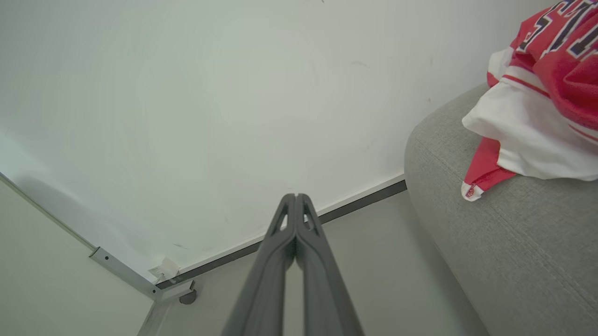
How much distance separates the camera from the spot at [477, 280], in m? 0.261 metres
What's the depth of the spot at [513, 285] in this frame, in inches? 7.9 inches
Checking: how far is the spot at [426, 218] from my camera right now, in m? 0.402 metres
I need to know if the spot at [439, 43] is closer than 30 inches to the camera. yes
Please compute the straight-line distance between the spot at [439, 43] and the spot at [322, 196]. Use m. 0.528 metres
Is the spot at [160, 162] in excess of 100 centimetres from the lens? no
